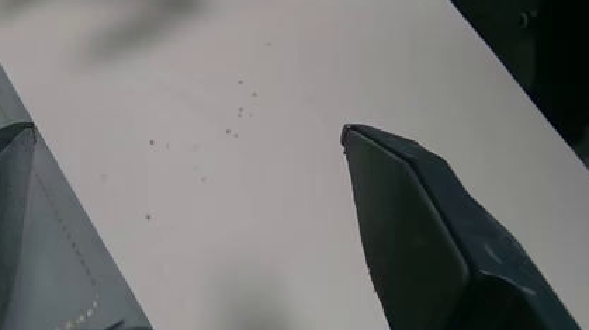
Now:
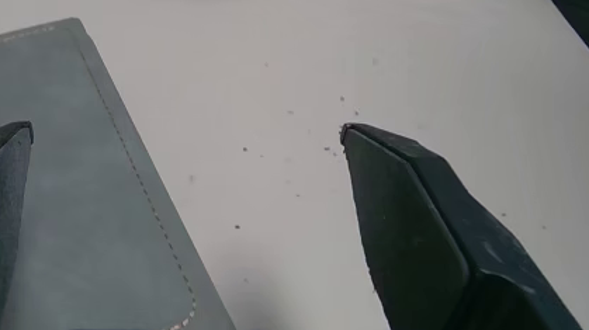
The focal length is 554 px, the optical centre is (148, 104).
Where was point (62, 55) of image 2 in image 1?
out of view
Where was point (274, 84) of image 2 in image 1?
[177, 79]
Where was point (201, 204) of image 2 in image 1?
[112, 202]
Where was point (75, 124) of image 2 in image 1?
out of view
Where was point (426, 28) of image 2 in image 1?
[315, 9]
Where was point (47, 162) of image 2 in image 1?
out of view
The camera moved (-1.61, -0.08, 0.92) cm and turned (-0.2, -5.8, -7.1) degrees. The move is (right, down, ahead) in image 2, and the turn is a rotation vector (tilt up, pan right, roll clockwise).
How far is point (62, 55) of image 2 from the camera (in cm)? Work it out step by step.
Match in image 1: out of view, so can't triangulate
Depth by eye ≈ 22.1 cm
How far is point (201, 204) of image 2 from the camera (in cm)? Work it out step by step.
Match in image 1: (112, 202)
Lens distortion: small
With the camera's turn undone = (112, 202) rotated by (0.2, 5.8, 7.1) degrees = (156, 198)
Shift in x = 156 - 201 = -45 px
Pixels from centre = 156 - 148 = 8 px
Depth = (focal length · move right - pixels from centre · move ahead) / shift = (554 · (-1.61) - 8 · 0.92) / (-45) = (-891.94 - 7.36) / (-45) = -899.3 / (-45) = 20.0 cm
